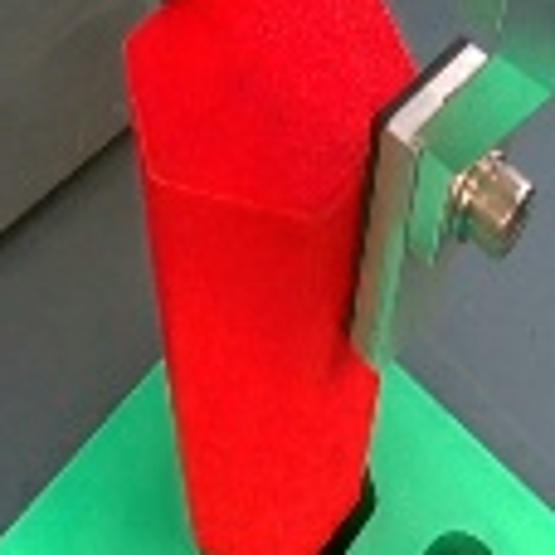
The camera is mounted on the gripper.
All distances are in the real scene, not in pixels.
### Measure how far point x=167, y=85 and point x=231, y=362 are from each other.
3.7 centimeters.

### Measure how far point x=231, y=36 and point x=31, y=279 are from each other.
18.8 centimeters.

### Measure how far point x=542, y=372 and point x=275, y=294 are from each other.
19.0 centimeters.

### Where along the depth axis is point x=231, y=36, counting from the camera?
13.2 centimeters.

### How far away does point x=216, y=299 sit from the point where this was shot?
12.5 centimeters.

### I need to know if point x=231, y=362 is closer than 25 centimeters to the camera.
Yes.

